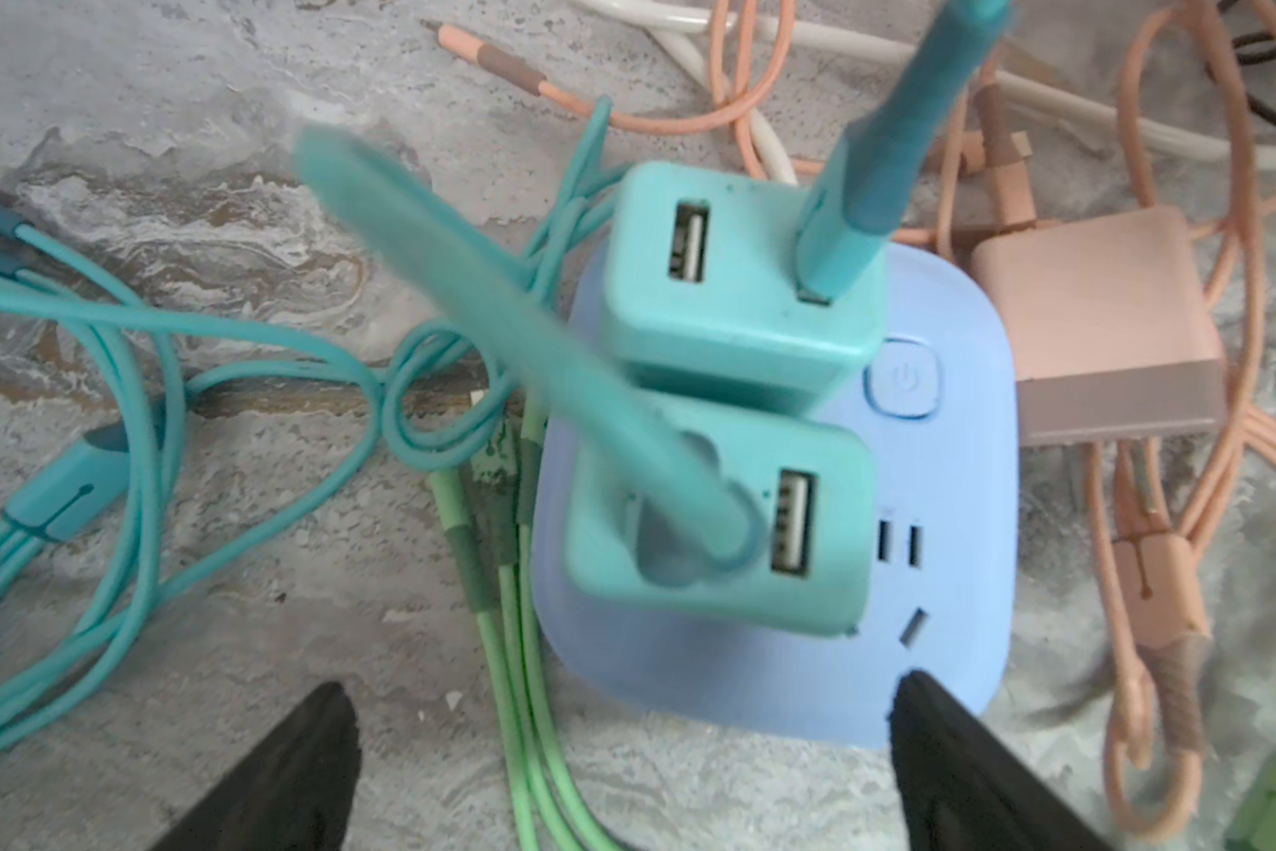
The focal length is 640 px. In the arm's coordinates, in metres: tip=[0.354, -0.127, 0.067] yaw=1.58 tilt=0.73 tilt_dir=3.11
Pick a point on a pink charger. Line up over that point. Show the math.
Pink charger: at (1110, 325)
Going straight down, the gripper lands at: (613, 677)
Error right in the picture: about 0.107 m
Error up in the picture: about 0.064 m
Picture right, in the arm's axes = (cos(yaw), sin(yaw)) = (cos(1.58), sin(1.58)) = (-0.009, 1.000)
Picture up, in the arm's axes = (-sin(yaw), cos(yaw)) = (-1.000, -0.009)
Move = error right * picture right + error up * picture up = 0.107 * (-0.009, 1.000) + 0.064 * (-1.000, -0.009) = (-0.065, 0.106) m
Goal = tip + move = (0.354, -0.127) + (-0.065, 0.106) = (0.289, -0.021) m
Length of the move = sqrt((-0.065)^2 + 0.106^2) = 0.124 m
Lined up before moving (within 0.02 m)? 0.124 >= 0.02, so no
